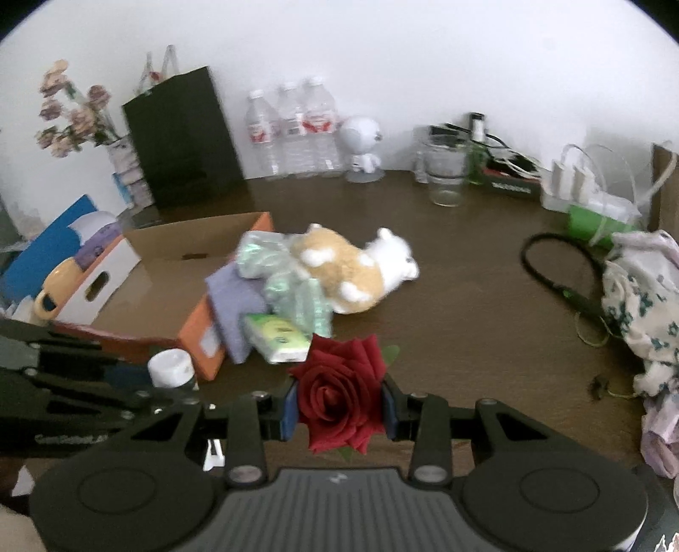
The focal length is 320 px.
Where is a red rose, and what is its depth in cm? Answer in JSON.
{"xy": [340, 376], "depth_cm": 12.4}
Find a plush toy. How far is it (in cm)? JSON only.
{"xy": [354, 277], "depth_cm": 30.4}
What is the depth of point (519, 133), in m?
0.48
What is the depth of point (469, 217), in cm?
45.6
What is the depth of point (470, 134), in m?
0.49
